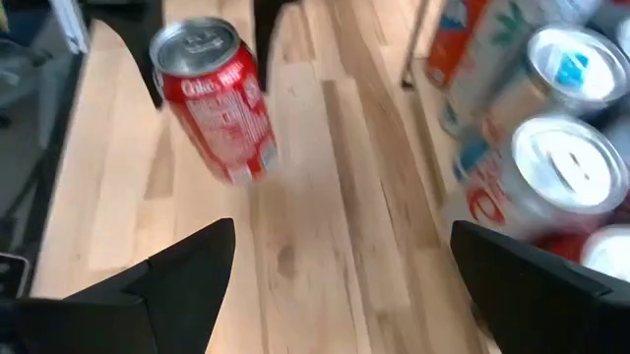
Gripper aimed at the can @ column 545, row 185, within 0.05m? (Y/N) N.
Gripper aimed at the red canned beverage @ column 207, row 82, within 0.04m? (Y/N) N.
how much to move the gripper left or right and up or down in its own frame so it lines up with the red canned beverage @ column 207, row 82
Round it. 0.08m to the left and 0.04m up.
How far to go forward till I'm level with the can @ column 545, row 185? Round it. Around 0.05m.
